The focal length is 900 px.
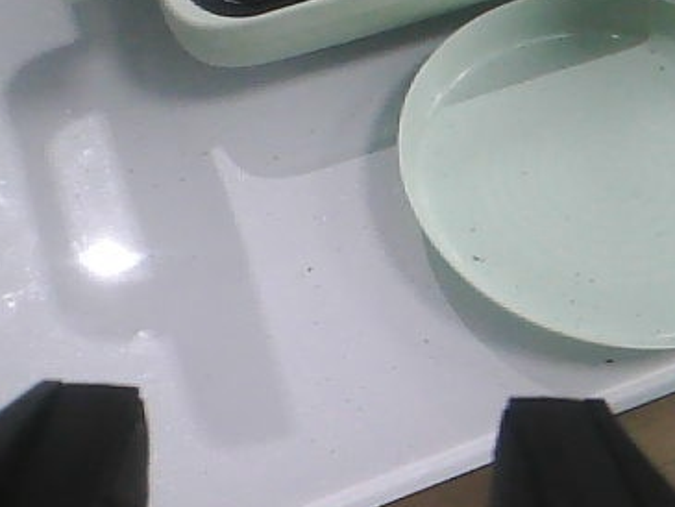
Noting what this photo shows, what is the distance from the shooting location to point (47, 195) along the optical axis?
410mm

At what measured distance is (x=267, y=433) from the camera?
1.157 feet

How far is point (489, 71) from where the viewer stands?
0.43 metres

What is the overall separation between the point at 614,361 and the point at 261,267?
0.489ft

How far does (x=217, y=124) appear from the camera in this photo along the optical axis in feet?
1.40

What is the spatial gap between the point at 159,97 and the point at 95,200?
0.207ft

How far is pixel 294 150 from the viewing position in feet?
1.37

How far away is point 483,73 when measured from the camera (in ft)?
1.41

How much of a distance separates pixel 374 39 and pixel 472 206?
0.11m

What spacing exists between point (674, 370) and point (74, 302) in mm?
244

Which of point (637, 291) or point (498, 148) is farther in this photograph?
point (498, 148)

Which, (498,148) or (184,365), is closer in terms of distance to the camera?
(184,365)

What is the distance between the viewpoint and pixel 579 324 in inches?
14.34

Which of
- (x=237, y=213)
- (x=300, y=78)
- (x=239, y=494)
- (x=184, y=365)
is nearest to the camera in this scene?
(x=239, y=494)

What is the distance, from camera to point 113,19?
0.46 metres

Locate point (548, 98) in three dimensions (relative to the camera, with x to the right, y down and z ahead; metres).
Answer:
(0.098, -0.072, 0.422)

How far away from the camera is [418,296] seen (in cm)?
37.8

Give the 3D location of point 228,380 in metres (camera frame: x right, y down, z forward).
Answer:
(-0.044, 0.051, 0.364)

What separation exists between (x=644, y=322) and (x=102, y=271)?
0.23 m

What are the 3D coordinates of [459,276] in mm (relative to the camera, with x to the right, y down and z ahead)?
(51, 10, 383)

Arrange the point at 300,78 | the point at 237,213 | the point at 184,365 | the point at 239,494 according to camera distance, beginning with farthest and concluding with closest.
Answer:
the point at 300,78 > the point at 237,213 > the point at 184,365 > the point at 239,494

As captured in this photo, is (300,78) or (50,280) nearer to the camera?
(50,280)

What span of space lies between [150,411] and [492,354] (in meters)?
0.14
